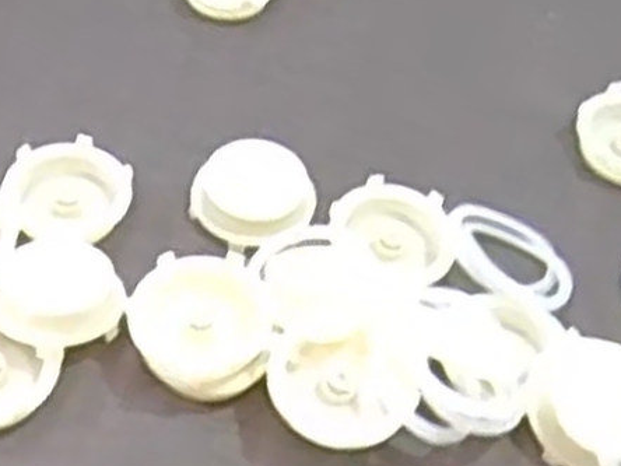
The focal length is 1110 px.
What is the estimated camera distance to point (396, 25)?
24.41 inches

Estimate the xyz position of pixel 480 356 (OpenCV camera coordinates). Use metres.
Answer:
(0.071, 0.052, 0.482)

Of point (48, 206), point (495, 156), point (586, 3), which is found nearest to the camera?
point (48, 206)

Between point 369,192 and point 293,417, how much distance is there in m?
0.134

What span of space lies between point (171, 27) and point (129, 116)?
73 millimetres

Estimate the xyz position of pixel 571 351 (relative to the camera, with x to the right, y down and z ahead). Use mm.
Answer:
(110, 50, 487)

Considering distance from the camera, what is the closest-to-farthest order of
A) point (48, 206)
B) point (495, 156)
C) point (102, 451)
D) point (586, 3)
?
point (102, 451)
point (48, 206)
point (495, 156)
point (586, 3)

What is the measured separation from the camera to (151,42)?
600 millimetres

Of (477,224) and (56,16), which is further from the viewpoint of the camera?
(56,16)

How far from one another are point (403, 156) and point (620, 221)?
0.362 ft

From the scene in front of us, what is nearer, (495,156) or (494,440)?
(494,440)

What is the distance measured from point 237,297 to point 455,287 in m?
0.108

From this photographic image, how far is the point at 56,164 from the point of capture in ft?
1.705

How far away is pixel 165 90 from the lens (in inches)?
22.76

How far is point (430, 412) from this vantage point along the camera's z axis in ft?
1.471

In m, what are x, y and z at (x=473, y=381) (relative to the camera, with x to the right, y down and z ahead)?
(0.068, 0.062, 0.477)

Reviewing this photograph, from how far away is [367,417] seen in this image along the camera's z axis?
448 mm

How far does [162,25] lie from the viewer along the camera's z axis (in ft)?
2.001

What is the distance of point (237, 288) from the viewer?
46.7 cm

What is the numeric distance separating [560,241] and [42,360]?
0.839ft

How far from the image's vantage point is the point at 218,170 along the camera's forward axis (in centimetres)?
53.1

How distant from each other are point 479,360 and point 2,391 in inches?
7.87

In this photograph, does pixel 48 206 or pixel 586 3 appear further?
pixel 586 3
